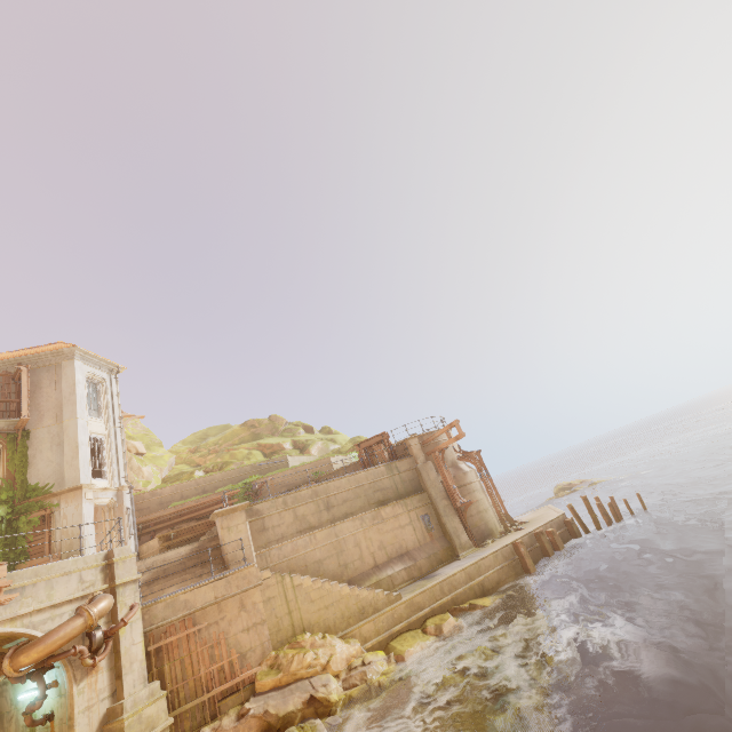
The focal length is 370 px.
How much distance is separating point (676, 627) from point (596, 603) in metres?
3.86

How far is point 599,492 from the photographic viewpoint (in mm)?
39750

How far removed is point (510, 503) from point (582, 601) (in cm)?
5748

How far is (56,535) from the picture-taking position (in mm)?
17969

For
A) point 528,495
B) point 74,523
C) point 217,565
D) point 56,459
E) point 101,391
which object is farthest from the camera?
point 528,495

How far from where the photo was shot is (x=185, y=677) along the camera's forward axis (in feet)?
37.6

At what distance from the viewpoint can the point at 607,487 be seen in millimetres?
40188

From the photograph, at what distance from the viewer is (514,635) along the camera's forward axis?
12.8m

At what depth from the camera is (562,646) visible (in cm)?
1184

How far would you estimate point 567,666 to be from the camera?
9.80 metres

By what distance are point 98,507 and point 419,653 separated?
19.4 meters

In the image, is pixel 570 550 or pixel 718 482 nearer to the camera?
pixel 570 550

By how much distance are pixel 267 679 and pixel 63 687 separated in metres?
5.54

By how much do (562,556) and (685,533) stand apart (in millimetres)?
5861

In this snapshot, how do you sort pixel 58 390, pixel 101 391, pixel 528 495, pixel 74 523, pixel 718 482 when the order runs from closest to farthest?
pixel 74 523 < pixel 58 390 < pixel 101 391 < pixel 718 482 < pixel 528 495

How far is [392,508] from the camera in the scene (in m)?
20.0

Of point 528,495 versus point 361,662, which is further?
point 528,495

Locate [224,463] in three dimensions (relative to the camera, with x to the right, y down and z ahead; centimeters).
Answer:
(-1176, 814, 3047)

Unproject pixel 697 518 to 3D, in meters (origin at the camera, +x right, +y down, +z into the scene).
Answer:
(17.68, 8.15, 19.55)

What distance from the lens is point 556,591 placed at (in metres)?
17.0

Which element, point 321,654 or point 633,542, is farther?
point 633,542

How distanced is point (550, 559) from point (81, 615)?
19.4m

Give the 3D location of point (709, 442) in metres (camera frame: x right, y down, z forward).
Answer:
(43.93, 9.72, 46.78)
